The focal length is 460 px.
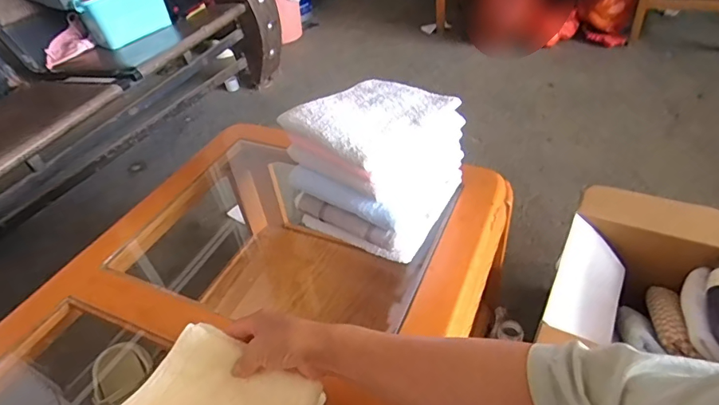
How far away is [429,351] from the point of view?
373 millimetres

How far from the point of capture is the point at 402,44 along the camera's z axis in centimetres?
199.9

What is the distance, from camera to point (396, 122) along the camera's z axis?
577mm

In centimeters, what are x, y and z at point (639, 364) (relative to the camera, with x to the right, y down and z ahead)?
(18.2, 10.6, 29.8)

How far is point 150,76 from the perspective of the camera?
4.328ft

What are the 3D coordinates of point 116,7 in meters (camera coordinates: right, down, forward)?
(-0.761, -0.611, 1.434)

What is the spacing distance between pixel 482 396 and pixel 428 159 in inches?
12.94

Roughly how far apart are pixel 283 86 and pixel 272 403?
1736 millimetres

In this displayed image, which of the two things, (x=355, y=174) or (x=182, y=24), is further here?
(x=182, y=24)

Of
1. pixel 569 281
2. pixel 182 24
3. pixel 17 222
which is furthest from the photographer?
pixel 182 24

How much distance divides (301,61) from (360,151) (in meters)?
1.626

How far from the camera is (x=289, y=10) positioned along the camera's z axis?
84.62 inches

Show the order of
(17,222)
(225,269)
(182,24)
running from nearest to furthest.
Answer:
(225,269)
(17,222)
(182,24)

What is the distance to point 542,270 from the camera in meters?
1.081

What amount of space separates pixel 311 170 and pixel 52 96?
40.53 inches

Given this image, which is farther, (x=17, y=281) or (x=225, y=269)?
(x=17, y=281)

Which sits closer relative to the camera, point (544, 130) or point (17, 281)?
point (17, 281)

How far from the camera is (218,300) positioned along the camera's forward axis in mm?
1004

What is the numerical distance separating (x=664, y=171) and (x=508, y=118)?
1.418 feet

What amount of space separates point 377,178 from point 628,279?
599 mm

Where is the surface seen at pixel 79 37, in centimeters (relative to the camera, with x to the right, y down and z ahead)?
(-92.8, -54.8, 151.4)

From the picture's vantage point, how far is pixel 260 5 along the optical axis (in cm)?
164.5

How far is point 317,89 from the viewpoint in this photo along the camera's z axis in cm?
202.3
